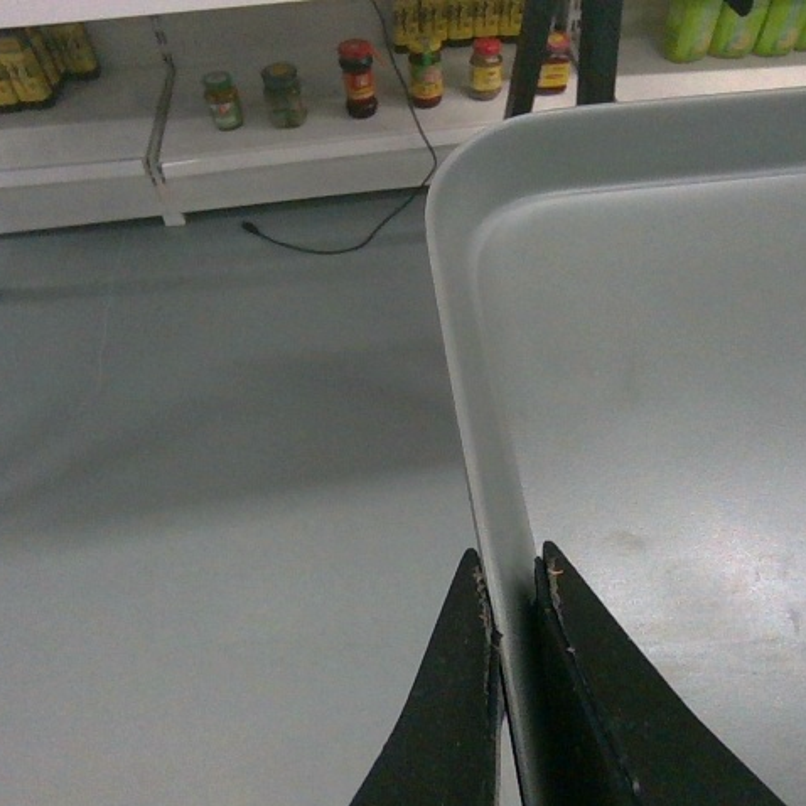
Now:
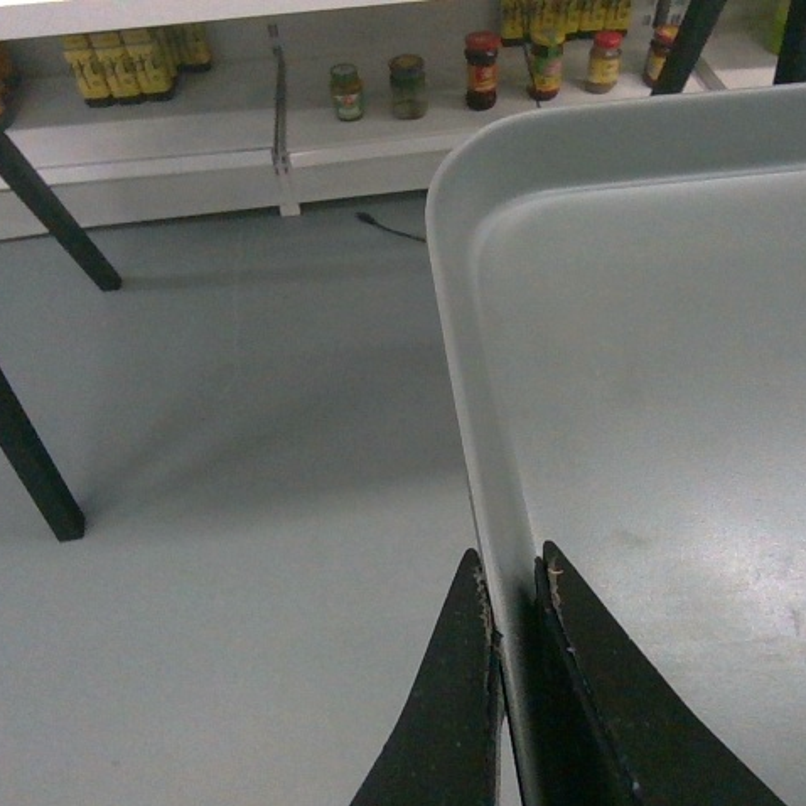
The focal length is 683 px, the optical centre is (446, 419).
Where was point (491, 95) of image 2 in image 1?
[371, 103]
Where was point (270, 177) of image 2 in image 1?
[150, 187]
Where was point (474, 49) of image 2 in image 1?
[347, 57]
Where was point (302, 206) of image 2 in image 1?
[186, 216]
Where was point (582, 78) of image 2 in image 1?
[465, 85]
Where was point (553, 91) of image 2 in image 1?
[436, 99]
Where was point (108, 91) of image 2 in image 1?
out of view
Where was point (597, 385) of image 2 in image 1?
moved
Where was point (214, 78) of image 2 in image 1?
[101, 86]
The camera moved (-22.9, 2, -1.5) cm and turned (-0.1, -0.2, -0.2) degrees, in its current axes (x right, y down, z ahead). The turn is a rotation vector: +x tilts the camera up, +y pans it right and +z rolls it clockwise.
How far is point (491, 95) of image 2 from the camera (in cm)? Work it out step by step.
Same point in image 1: (371, 103)
Lens distortion: small
Corrected for the turn = (371, 103) rotated by (0.1, 0.2, 0.2) degrees = (374, 101)
Shift in x = 374 − 491 = -117 px
Pixels from centre = 374 − 446 = -72 px
Depth = (focal length × move right − pixels from centre × move ahead) ÷ shift = (683 × (-22.9) − (-72) × (-1.5)) ÷ (-117) = (-15640.7 − 108) ÷ (-117) = -15748.7 ÷ (-117) = 134.6 cm
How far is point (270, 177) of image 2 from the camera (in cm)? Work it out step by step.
Same point in image 1: (150, 187)
Lens distortion: small
Corrected for the turn = (150, 187) rotated by (0.1, 0.2, 0.2) degrees = (153, 185)
Shift in x = 153 − 270 = -117 px
Pixels from centre = 153 − 446 = -293 px
Depth = (focal length × move right − pixels from centre × move ahead) ÷ shift = (683 × (-22.9) − (-293) × (-1.5)) ÷ (-117) = (-15640.7 − 439.5) ÷ (-117) = -16080.2 ÷ (-117) = 137.4 cm
